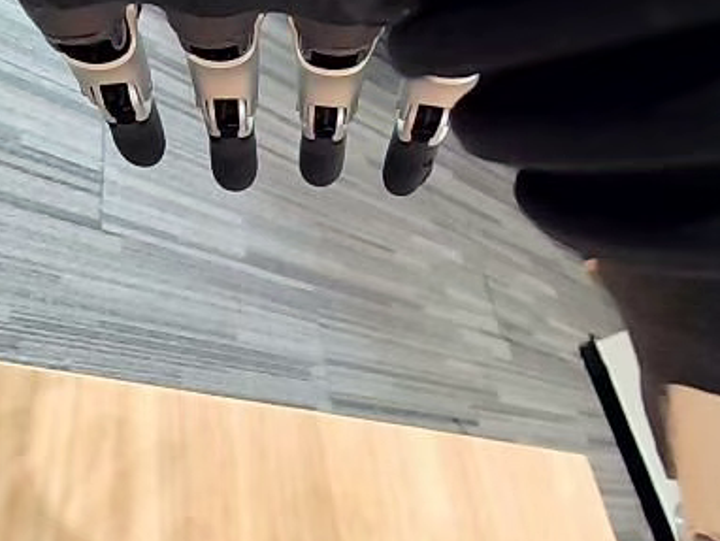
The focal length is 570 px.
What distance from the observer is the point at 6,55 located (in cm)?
85.6

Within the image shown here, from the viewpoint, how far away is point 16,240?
2.381ft

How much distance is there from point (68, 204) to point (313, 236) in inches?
18.82

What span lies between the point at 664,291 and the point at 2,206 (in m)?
0.842

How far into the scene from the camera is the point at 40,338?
2.260 feet

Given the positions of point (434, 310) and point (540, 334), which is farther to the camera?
point (540, 334)

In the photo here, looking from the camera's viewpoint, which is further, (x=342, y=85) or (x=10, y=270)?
(x=10, y=270)

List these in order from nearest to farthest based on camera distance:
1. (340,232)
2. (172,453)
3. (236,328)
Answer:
(172,453)
(236,328)
(340,232)

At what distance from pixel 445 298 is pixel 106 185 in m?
0.825

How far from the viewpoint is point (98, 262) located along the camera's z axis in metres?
0.791

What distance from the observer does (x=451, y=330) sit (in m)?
1.345

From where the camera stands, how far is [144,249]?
85.4cm

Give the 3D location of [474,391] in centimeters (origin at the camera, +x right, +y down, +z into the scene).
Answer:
(25.0, 26.8, 128.6)

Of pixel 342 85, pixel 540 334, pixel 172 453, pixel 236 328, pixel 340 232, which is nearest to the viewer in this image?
pixel 342 85

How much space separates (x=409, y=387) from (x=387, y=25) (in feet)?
3.626

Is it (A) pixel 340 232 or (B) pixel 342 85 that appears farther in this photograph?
(A) pixel 340 232

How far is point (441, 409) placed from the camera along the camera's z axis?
1.173 meters

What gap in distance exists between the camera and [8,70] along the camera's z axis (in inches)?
33.34

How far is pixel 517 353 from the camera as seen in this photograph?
152.0cm

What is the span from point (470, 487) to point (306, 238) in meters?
0.855

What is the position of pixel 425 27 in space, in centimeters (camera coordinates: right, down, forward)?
(0.7, -2.6, 6.1)

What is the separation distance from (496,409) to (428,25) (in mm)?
1330

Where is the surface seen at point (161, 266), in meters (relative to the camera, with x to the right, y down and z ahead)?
(-0.304, -0.006, 0.862)
